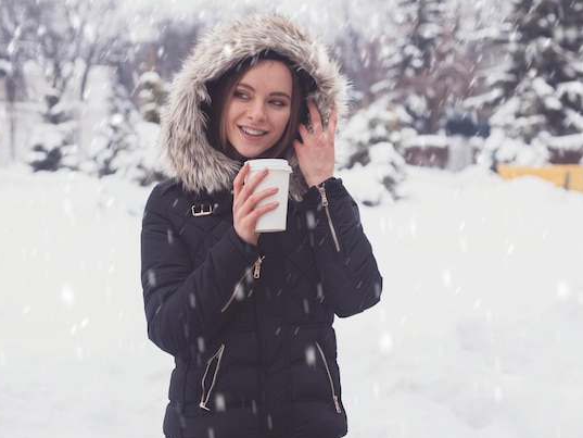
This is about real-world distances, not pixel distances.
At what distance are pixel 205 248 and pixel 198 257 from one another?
33 mm

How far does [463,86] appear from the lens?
117ft

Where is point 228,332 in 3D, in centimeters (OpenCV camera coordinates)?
(-17, 31, 187)

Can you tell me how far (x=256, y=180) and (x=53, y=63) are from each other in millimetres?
39536

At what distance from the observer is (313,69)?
2131 mm

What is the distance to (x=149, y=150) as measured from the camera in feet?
42.7

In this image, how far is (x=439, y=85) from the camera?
34.7m

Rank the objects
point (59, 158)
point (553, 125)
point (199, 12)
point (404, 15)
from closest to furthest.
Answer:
point (553, 125) → point (59, 158) → point (404, 15) → point (199, 12)

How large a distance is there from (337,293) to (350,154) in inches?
461

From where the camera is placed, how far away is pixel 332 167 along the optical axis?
6.46ft

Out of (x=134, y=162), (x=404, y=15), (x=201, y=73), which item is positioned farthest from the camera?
(x=404, y=15)

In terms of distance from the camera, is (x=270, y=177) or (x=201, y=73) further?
(x=201, y=73)

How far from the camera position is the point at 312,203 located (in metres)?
1.98

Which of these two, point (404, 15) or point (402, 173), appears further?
point (404, 15)

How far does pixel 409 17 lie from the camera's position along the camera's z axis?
108ft

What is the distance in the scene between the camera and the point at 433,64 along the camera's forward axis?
34128 mm

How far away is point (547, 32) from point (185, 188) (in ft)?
72.2

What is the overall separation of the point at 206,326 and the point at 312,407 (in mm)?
371

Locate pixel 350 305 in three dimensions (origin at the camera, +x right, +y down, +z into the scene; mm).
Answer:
(165, 244, 1930)

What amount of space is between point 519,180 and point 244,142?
12725mm

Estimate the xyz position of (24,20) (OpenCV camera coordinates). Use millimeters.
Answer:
(-14082, -10480, 36707)

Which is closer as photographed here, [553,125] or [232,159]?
[232,159]

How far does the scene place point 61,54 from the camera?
3846cm
